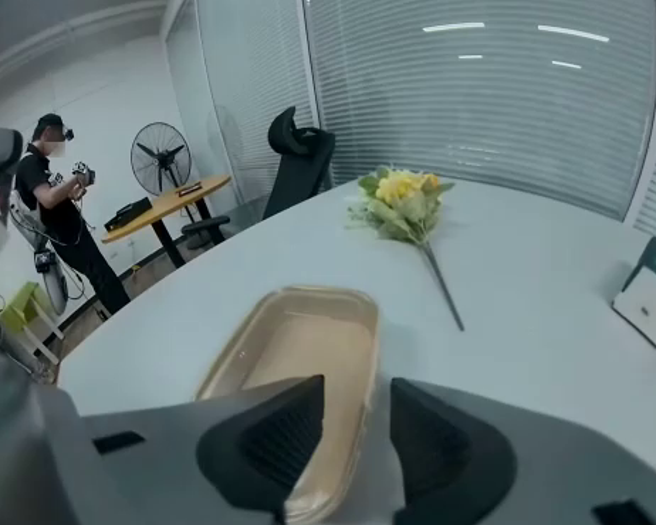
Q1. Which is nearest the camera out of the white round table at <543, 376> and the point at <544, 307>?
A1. the white round table at <543, 376>

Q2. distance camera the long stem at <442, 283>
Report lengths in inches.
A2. 8.7 inches

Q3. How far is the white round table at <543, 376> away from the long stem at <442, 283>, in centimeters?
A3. 14.0 centimeters

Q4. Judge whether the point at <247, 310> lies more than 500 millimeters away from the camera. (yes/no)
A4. no

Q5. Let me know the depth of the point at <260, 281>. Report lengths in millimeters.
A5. 303 millimeters

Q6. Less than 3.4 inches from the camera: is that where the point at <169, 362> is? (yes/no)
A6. no

